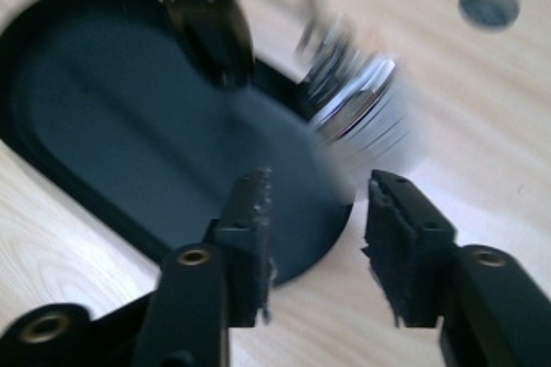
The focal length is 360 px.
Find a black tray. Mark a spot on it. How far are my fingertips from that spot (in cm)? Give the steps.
Where the fingertips would meet: pixel (318, 208), depth: about 11.2 cm
Black tray: pixel (143, 140), depth: about 27.3 cm
Forward = object depth - fingertip depth = 27.3 - 11.2 = 16.1 cm
Right of the fingertips: about -12.1 cm
Down from the fingertips: about -4.2 cm
Distance = sqrt(forward^2 + right^2 + down^2) = sqrt(16.1^2 + (-12.1)^2 + (-4.2)^2) = 20.6 cm
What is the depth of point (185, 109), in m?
0.28
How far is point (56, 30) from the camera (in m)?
0.29
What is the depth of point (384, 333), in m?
0.23
